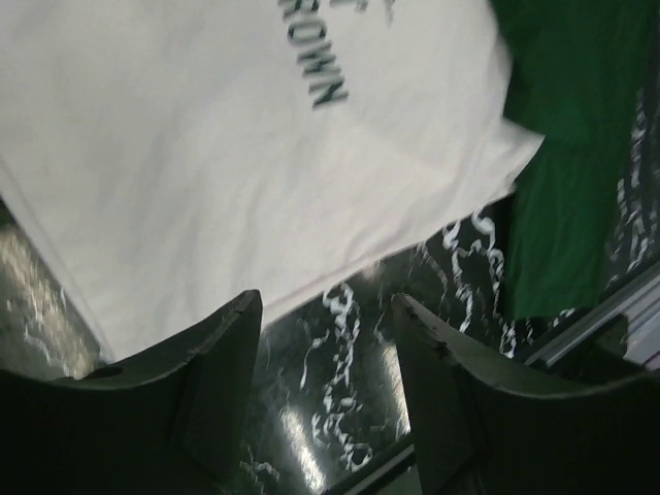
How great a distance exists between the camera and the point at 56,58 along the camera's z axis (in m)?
0.207

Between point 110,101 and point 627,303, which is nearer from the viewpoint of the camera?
point 110,101

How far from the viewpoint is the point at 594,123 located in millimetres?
437

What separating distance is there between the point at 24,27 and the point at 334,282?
0.239 metres

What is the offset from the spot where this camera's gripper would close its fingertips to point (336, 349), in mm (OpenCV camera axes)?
(6, 63, 190)

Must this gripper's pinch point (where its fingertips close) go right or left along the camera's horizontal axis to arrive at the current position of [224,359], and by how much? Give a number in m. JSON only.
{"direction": "left", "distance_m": 0.025}

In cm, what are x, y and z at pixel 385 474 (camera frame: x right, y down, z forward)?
(5.4, 22.6, 40.4)

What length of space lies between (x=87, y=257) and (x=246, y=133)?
12.3 centimetres

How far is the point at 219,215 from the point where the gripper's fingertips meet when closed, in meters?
0.143

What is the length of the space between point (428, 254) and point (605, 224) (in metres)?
0.291

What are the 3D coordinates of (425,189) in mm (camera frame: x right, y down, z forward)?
(80, -53, 341)

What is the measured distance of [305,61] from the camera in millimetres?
271

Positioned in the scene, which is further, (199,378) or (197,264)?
(197,264)

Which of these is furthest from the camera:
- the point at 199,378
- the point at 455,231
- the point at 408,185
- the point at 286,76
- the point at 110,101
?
the point at 455,231

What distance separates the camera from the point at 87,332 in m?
0.244

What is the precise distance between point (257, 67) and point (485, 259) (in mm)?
281

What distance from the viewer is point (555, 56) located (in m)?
0.375

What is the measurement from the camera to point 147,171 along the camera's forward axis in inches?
9.43

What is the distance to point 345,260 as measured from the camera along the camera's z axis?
319 millimetres

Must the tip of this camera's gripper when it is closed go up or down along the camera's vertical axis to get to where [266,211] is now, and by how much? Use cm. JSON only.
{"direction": "up", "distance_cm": 4.7}

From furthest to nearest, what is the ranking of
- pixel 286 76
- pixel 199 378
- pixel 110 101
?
pixel 286 76 → pixel 110 101 → pixel 199 378

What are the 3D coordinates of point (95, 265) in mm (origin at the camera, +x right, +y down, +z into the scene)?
(-140, 8, 237)

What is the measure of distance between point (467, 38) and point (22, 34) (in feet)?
1.007

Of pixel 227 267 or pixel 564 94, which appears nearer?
pixel 227 267

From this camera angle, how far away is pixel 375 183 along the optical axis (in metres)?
0.316

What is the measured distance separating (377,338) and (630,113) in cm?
41.2

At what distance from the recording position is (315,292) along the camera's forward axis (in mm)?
313
